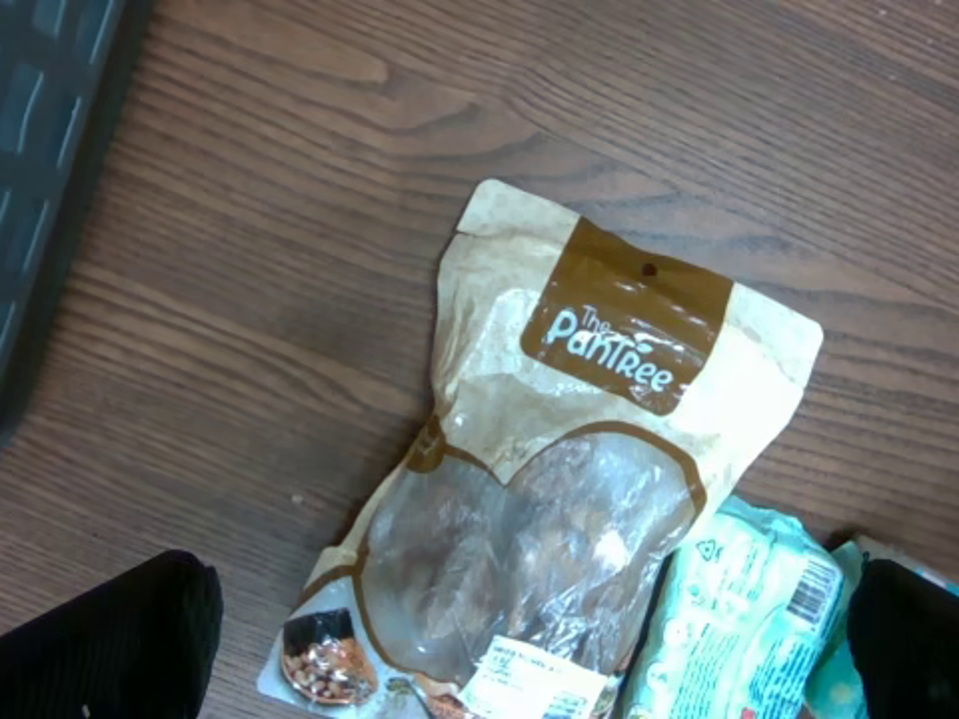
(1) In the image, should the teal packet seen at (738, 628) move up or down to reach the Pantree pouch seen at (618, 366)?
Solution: up
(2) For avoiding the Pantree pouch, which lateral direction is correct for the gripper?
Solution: left
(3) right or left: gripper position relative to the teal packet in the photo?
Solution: left
